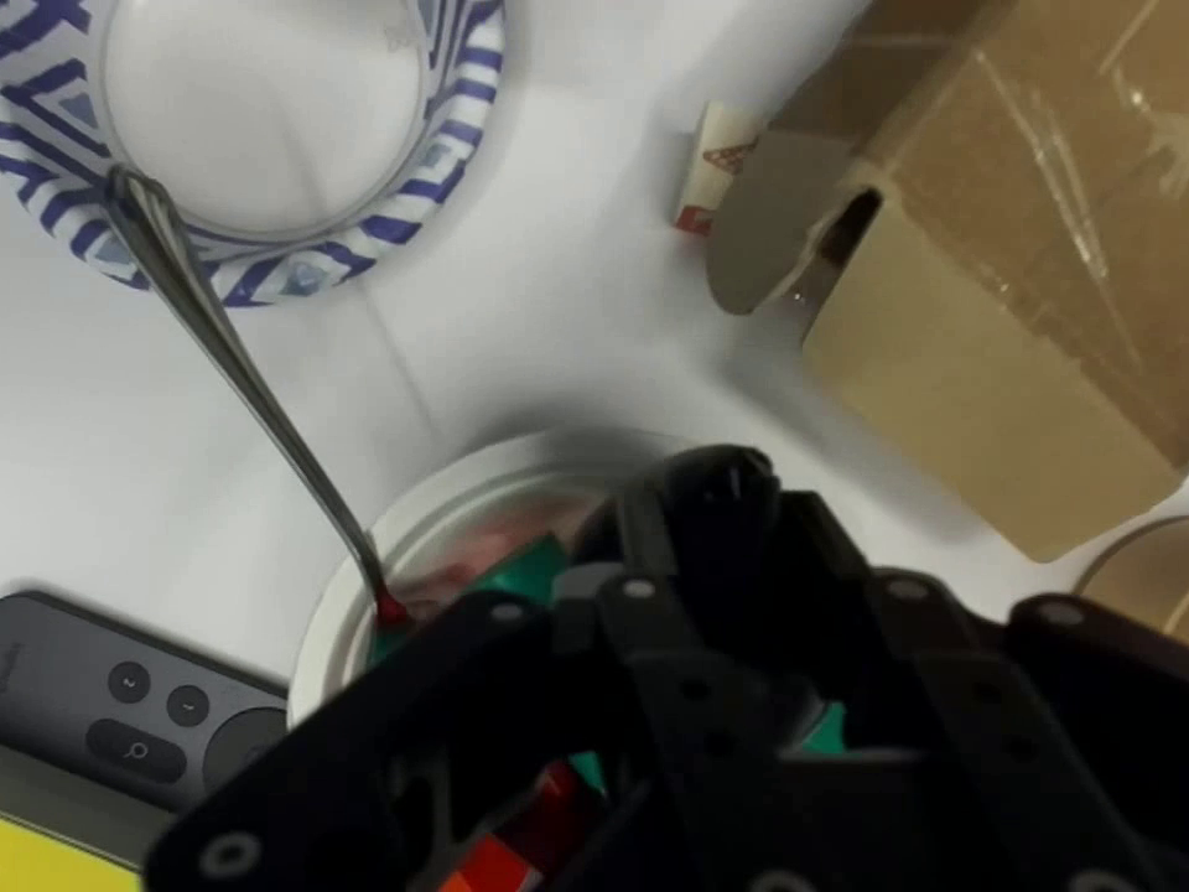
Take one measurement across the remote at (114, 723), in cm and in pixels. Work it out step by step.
Real span: about 4.8 cm
Edge pixels: (93, 778), (149, 635)
Apparent span = sqrt((149 - 93)^2 + (778 - 635)^2) = 154 px
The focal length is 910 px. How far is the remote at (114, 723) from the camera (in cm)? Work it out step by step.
Distance from the camera = focal length * real span / apparent span = 910 * 4.8 / 154 = 28.4 cm
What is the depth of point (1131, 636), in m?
0.12
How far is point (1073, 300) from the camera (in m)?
0.22
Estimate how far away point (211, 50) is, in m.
0.28
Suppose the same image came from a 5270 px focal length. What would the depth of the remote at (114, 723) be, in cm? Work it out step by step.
Distance from the camera = focal length * real span / apparent span = 5270 * 4.8 / 154 = 164.3 cm
